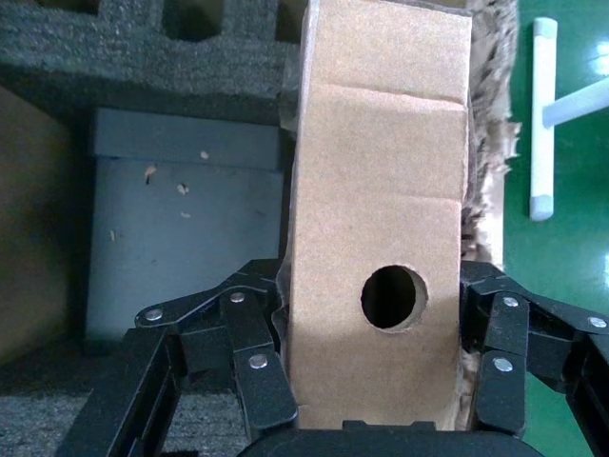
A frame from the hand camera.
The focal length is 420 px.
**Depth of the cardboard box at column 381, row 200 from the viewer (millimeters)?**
121

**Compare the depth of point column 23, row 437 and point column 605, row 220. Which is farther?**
point column 605, row 220

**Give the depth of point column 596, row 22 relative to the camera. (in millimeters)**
1102

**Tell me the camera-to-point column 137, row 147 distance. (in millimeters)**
367

